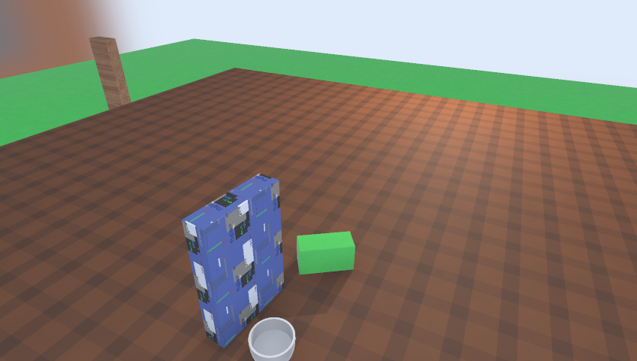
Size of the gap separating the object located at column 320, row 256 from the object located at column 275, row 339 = 0.08 metres
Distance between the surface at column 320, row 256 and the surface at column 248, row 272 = 0.11 metres
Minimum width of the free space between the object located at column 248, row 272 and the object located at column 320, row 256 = 0.03 metres
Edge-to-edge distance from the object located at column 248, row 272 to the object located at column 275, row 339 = 0.02 metres
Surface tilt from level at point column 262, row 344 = 0 degrees
